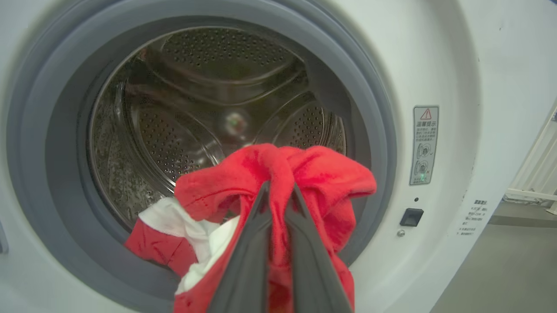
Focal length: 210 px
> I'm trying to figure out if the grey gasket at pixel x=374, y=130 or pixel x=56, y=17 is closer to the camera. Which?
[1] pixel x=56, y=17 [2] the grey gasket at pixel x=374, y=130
1
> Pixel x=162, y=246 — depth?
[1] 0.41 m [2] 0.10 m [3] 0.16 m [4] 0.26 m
4
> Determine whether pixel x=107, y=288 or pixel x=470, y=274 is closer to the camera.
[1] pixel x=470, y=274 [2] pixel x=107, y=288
2
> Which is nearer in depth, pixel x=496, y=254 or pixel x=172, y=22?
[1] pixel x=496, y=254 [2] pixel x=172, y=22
2
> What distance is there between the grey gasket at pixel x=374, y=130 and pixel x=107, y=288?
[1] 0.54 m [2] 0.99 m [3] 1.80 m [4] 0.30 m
4
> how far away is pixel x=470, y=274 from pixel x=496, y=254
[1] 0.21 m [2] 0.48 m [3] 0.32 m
3
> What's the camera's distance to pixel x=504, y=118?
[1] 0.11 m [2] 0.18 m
2
